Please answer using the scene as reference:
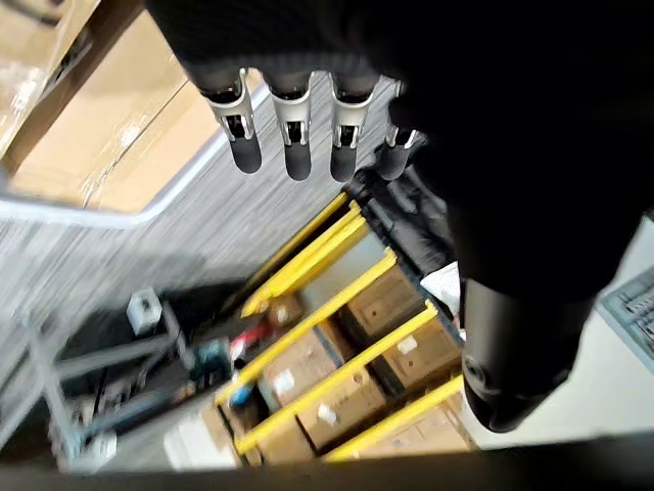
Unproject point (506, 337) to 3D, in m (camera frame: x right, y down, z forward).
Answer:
(0.045, 0.022, 0.081)

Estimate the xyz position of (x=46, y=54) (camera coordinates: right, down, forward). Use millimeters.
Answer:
(-199, -136, 207)

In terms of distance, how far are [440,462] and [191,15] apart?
121 millimetres

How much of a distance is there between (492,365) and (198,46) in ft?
0.406

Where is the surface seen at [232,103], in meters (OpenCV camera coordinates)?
(-0.040, -0.057, 0.118)

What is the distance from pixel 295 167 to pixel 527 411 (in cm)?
16.4

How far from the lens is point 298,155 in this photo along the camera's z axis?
174 mm

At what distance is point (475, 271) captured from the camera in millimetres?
75

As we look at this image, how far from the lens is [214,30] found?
0.079m

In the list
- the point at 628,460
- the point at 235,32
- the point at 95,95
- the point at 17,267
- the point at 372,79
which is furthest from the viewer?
the point at 17,267

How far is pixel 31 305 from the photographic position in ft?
3.601

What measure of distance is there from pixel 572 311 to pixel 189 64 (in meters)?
0.122

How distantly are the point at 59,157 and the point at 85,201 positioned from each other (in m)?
0.065

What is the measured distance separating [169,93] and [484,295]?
1.087 ft

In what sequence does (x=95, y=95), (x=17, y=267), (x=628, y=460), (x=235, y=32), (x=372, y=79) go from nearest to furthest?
(x=628, y=460) → (x=235, y=32) → (x=372, y=79) → (x=95, y=95) → (x=17, y=267)

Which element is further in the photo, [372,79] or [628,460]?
[372,79]

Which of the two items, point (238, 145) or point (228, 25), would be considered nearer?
point (228, 25)

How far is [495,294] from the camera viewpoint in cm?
7.3

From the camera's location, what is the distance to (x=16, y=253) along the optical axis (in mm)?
890

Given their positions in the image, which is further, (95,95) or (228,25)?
(95,95)

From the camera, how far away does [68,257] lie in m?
1.033

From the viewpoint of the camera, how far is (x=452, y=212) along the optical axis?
71mm

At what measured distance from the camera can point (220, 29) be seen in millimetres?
78
